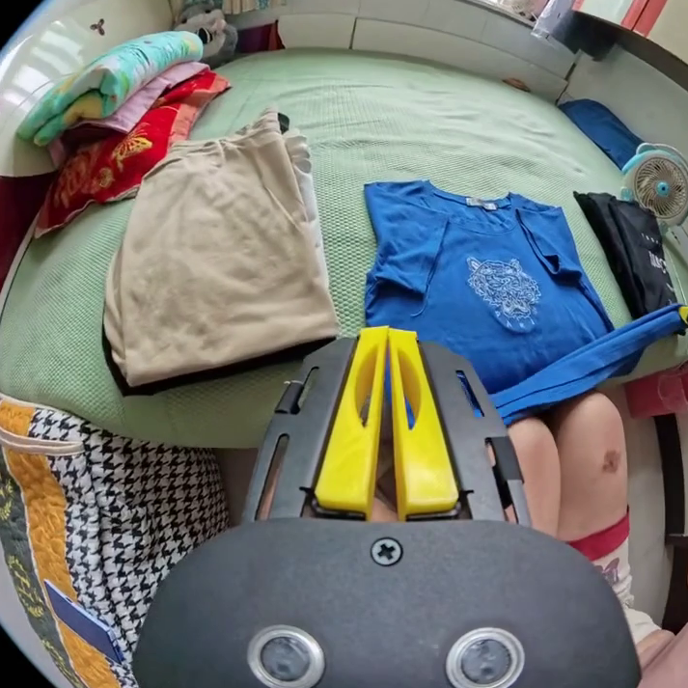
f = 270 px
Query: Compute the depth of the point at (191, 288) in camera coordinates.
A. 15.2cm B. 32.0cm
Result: B
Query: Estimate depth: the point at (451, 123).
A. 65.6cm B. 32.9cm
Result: A
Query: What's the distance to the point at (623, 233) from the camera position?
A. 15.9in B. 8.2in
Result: A
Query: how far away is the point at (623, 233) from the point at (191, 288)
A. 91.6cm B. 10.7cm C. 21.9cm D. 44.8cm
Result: A
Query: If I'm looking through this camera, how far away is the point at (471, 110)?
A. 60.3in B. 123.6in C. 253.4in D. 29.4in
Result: D
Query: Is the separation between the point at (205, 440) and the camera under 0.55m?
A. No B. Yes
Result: B
